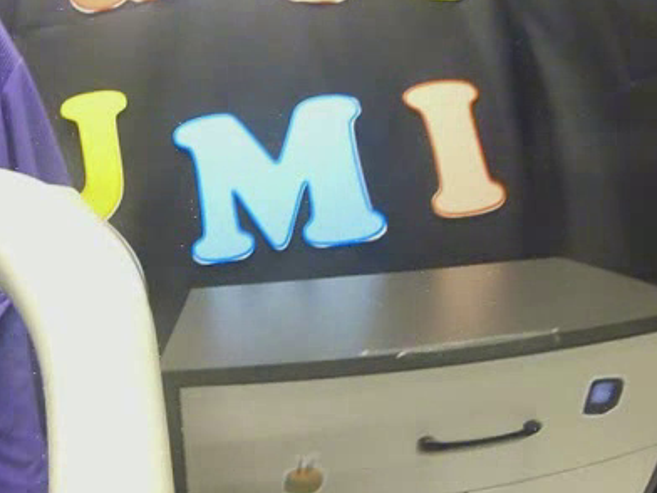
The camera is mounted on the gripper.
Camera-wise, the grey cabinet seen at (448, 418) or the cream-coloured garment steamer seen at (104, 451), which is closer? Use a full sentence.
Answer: Of the grey cabinet seen at (448, 418) and the cream-coloured garment steamer seen at (104, 451), the camera is closer to the cream-coloured garment steamer.
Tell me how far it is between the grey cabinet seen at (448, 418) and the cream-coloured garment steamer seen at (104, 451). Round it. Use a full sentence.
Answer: The estimated distance from the cream-coloured garment steamer seen at (104, 451) to the grey cabinet seen at (448, 418) is 38 cm.
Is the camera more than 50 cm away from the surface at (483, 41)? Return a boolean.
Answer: True
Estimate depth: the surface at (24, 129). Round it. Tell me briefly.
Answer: The depth of the surface at (24, 129) is 42 cm.
